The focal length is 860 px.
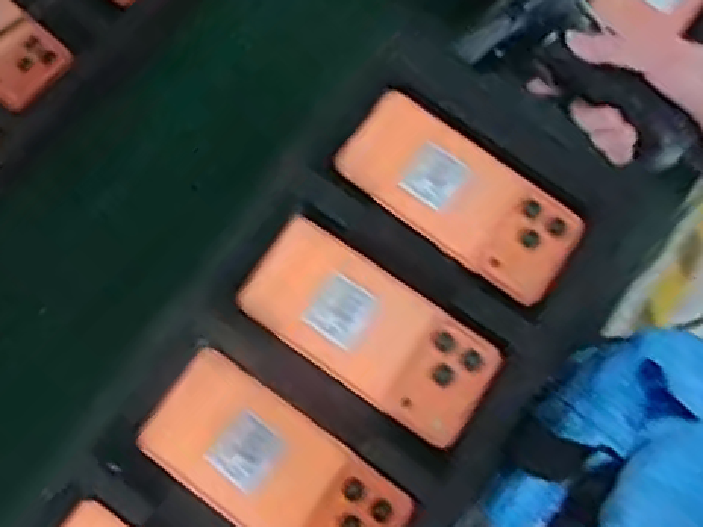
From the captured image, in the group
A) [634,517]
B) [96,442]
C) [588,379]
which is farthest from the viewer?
[588,379]

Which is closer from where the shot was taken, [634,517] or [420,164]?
[634,517]

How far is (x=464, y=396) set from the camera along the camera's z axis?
57.3cm

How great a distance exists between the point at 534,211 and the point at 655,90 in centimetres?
11.0

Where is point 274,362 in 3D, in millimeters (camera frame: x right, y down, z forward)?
(-50, 62, 564)

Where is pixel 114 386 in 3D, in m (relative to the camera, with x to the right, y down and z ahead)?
(-0.152, 0.078, 0.550)

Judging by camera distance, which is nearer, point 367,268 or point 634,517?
point 634,517

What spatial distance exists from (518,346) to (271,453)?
17.3cm

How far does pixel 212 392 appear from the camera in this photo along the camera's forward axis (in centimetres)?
55.2

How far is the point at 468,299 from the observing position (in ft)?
1.93

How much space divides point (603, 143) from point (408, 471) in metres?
0.25

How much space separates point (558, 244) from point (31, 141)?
1.394 ft

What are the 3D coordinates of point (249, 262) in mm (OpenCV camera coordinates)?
(-69, -1, 575)

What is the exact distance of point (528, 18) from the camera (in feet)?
1.92

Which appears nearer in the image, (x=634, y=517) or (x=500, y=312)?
(x=634, y=517)

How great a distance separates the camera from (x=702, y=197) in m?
0.59

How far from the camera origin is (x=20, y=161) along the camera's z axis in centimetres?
69.2

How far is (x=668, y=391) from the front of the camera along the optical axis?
0.54 meters

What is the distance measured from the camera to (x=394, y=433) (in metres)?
0.57

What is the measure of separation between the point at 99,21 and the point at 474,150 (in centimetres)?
36.1

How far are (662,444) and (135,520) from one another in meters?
0.30

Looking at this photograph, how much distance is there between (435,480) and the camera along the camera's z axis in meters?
0.56

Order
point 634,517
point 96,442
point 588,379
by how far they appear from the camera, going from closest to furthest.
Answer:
1. point 634,517
2. point 96,442
3. point 588,379
